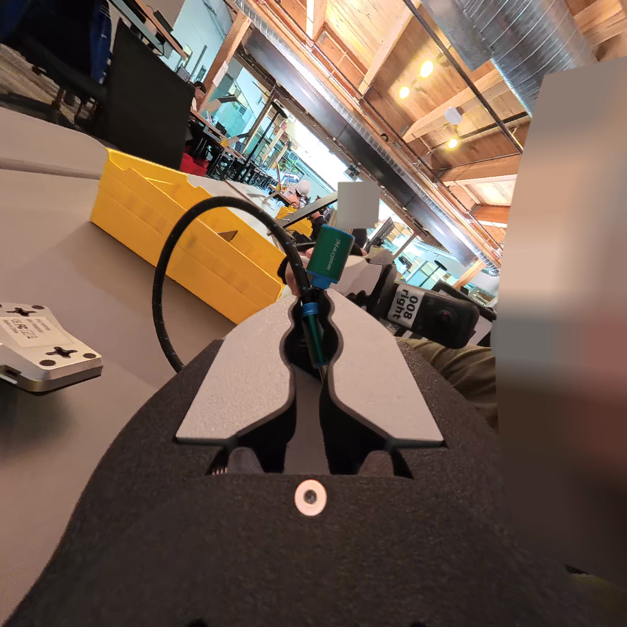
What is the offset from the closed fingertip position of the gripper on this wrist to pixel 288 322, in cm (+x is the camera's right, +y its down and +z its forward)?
(-0.8, 1.2, -4.0)

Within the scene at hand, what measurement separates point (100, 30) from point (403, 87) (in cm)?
416.9

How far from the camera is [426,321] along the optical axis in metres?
0.254

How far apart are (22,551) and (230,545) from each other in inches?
6.74

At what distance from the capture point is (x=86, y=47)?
2082mm

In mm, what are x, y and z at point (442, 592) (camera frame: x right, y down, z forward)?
(19, 42, 39)

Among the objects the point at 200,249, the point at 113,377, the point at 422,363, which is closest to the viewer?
the point at 422,363

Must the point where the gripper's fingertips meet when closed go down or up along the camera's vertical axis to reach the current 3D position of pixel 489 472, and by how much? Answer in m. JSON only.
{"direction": "down", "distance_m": 0.043}

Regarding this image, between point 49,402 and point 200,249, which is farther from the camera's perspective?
point 200,249

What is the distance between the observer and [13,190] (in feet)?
1.032

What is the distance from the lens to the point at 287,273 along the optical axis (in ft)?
0.876

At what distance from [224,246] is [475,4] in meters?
2.706

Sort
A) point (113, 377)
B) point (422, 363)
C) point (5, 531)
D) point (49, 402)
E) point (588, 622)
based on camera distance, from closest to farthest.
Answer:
point (588, 622) < point (422, 363) < point (5, 531) < point (49, 402) < point (113, 377)

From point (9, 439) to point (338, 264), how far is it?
0.216m

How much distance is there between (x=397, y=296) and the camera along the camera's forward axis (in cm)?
27.7

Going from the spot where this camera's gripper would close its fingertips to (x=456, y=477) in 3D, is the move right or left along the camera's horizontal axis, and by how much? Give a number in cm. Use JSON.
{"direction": "right", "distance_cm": 3.2}

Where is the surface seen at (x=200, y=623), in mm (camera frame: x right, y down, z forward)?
(-16, 43, 36)

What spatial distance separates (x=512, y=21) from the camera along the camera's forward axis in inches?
67.41

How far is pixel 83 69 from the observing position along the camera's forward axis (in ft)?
7.017

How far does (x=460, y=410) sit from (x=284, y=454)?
0.826 feet

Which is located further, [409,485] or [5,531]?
[5,531]

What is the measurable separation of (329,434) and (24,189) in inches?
19.15

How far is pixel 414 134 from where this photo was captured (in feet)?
15.813

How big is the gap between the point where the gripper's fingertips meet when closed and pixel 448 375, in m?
0.351

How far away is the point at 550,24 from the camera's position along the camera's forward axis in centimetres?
166.1

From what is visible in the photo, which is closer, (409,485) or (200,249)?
(409,485)

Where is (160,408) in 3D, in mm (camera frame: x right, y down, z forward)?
(-40, 25, 69)
